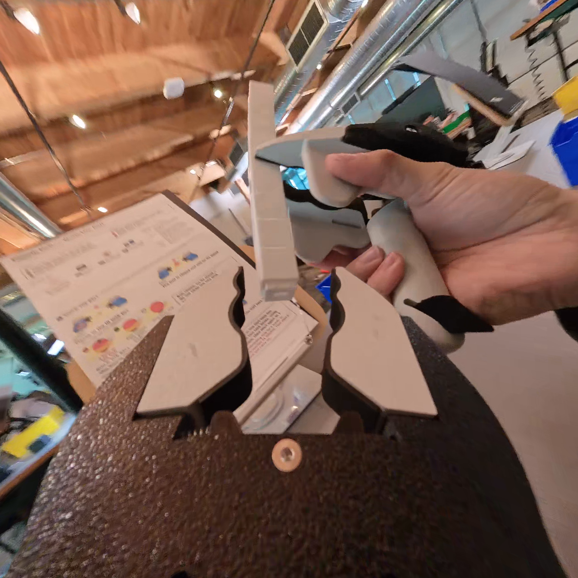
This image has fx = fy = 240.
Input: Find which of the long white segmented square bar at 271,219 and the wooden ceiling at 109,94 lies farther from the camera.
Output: wooden ceiling
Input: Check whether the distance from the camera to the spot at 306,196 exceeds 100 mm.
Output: yes
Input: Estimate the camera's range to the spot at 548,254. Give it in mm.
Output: 107
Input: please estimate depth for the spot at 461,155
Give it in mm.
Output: 142
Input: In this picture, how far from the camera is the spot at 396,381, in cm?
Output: 6.8
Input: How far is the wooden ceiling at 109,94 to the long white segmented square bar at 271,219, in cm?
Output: 377.4
